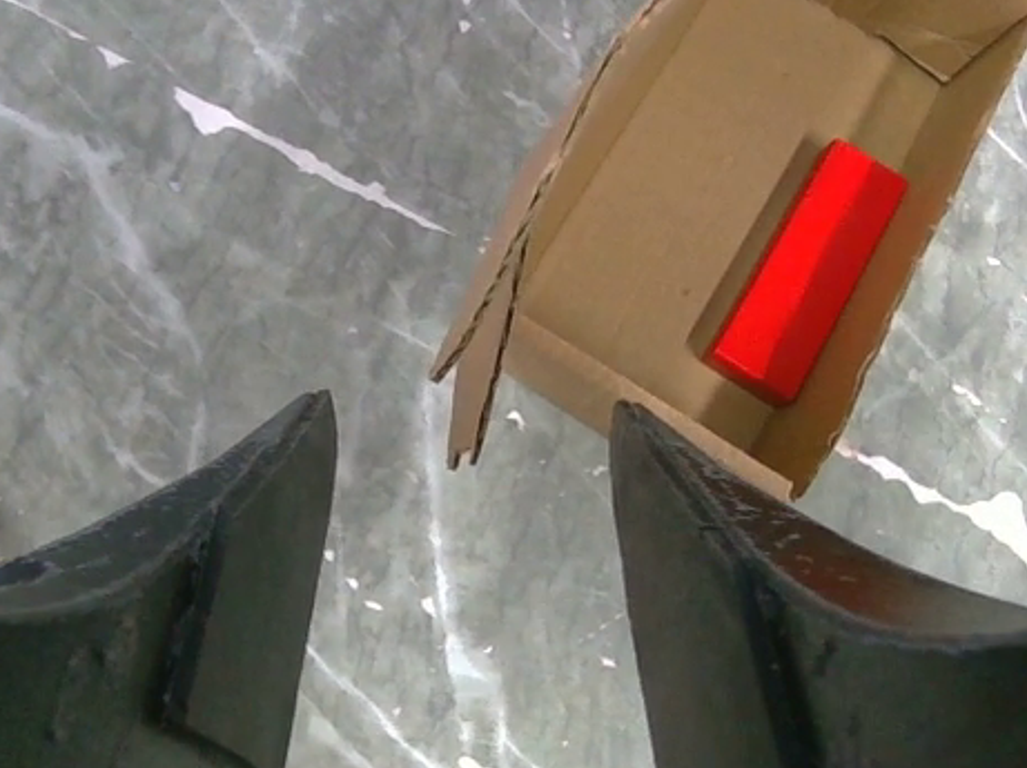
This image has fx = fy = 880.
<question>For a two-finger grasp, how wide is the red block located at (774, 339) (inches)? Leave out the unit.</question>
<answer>1.1</answer>
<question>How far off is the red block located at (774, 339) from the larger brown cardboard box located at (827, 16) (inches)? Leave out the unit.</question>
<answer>5.0</answer>
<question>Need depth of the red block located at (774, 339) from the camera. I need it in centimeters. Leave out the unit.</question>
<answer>26.6</answer>
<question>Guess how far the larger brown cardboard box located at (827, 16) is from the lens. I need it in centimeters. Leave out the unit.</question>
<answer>31.1</answer>
